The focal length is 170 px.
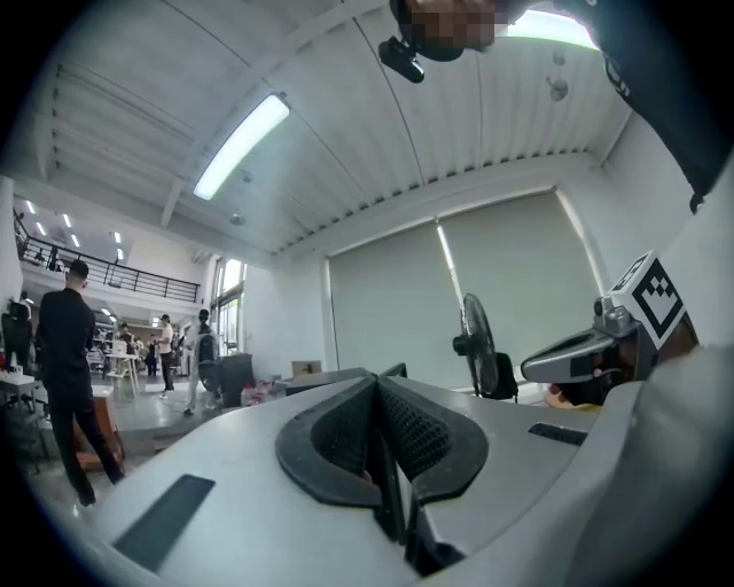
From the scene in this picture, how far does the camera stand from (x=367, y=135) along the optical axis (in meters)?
1.262

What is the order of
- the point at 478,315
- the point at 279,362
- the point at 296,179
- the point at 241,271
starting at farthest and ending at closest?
the point at 241,271, the point at 279,362, the point at 296,179, the point at 478,315

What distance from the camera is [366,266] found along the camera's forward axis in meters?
2.447

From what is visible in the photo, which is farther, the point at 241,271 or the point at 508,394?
the point at 241,271

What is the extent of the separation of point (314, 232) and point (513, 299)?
2826 millimetres

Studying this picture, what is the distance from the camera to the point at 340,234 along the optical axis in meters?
2.385

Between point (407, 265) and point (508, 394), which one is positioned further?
point (407, 265)

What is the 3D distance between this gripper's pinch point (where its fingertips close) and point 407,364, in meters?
2.098

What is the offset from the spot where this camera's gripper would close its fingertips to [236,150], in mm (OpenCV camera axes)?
(-983, -1076, 751)

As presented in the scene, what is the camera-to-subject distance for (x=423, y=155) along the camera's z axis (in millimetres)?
1511

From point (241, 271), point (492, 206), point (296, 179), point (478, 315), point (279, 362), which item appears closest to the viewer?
point (478, 315)

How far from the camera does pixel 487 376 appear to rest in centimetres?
109.2

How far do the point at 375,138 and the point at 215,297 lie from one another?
21.368 feet

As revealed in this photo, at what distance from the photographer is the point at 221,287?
14.861 ft

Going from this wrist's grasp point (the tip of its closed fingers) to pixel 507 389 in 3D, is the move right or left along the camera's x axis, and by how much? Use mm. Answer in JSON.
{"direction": "right", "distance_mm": 1235}

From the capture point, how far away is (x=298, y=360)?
7.887 feet

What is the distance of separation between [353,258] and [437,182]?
5.048 ft

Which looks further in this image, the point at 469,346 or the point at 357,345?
the point at 357,345

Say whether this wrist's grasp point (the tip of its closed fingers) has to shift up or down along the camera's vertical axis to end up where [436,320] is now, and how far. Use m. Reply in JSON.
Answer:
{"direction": "down", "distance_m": 0.289}

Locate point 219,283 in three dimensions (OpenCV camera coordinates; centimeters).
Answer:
(-497.4, -24.4, 464.6)

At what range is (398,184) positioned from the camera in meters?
1.885

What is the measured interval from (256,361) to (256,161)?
10.681 ft

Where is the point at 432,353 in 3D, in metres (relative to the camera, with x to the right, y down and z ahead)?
(0.717, 0.728, 1.894)

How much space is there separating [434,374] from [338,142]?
8.545ft

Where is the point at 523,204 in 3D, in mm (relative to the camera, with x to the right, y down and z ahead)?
(1941, -1107, 1655)

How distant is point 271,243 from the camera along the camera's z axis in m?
2.619

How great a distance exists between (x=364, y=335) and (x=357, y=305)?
16.62 inches
